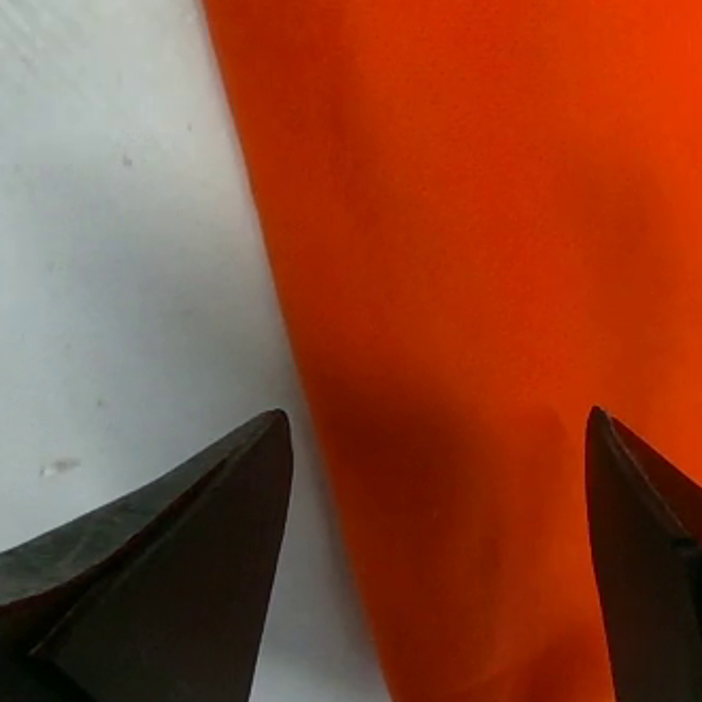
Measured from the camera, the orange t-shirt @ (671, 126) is 163 millimeters away.
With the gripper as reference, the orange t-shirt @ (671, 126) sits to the right.
